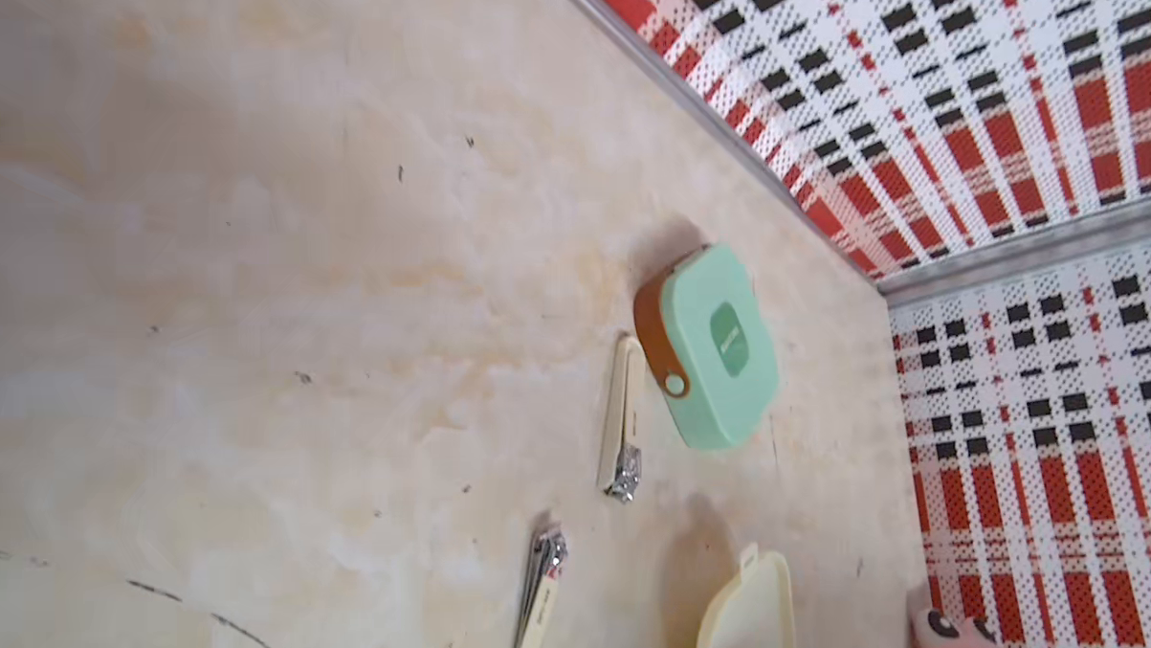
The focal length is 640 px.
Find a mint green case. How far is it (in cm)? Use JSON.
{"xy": [712, 321], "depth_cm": 39.3}
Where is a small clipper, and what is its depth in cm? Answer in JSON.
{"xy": [546, 548], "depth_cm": 27.7}
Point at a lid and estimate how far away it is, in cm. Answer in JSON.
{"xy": [757, 600], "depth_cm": 39.5}
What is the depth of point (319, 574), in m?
0.211
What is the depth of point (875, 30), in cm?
50.3
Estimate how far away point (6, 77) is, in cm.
17.4
